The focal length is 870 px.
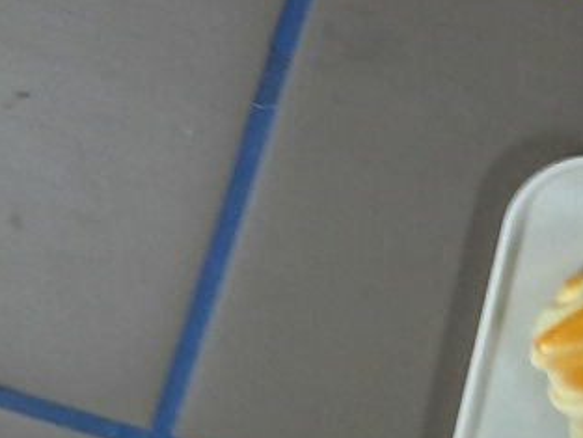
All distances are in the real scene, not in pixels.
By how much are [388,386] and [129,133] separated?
148 mm

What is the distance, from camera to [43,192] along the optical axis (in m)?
0.367

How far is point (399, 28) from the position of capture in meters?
0.331

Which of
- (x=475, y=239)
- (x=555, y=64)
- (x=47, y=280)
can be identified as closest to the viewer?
(x=555, y=64)

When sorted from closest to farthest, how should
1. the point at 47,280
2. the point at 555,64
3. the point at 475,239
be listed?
1. the point at 555,64
2. the point at 475,239
3. the point at 47,280

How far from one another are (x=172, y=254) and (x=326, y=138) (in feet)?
0.261

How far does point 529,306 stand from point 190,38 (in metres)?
0.173

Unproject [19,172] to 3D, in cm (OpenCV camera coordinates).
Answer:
(-10.8, -1.9, 36.7)

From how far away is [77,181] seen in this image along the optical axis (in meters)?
0.364

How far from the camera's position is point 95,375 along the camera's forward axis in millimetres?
383

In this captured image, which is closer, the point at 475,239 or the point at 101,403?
the point at 475,239

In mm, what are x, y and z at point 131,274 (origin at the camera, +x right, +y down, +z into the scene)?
(-65, 22, 370)

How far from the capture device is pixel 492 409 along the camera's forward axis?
36.0 cm

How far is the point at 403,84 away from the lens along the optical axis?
0.336 m

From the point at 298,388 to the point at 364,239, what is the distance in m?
0.070

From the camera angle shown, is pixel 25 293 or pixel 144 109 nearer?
pixel 144 109

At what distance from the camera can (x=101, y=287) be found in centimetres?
37.3

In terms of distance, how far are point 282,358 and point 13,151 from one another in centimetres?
13.6

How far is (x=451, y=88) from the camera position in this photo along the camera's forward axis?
333 millimetres

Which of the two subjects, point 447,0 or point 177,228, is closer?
point 447,0

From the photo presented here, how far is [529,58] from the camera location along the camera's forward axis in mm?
326

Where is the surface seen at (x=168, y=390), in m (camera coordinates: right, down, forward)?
(-0.050, 0.071, 0.379)

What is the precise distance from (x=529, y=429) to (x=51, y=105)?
23.6 centimetres
